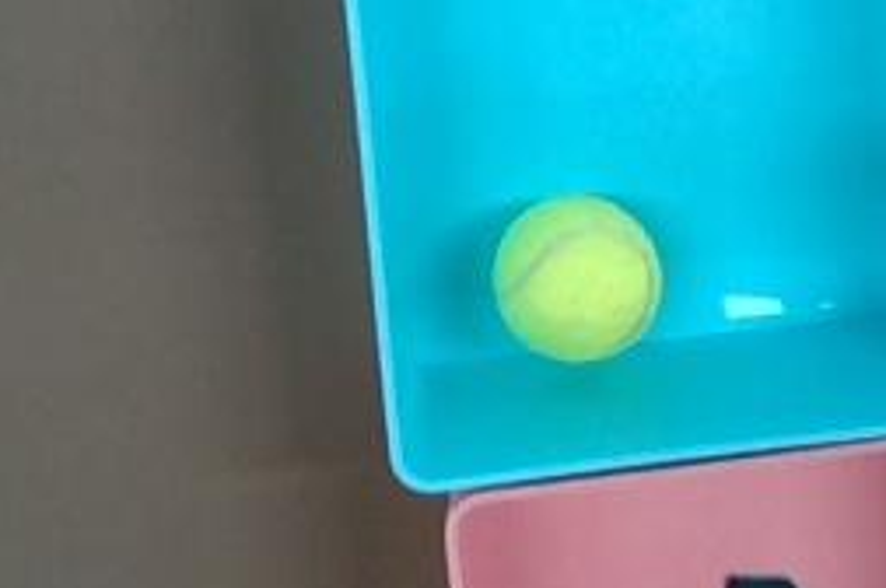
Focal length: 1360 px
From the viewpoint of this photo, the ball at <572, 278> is twenty inches away.
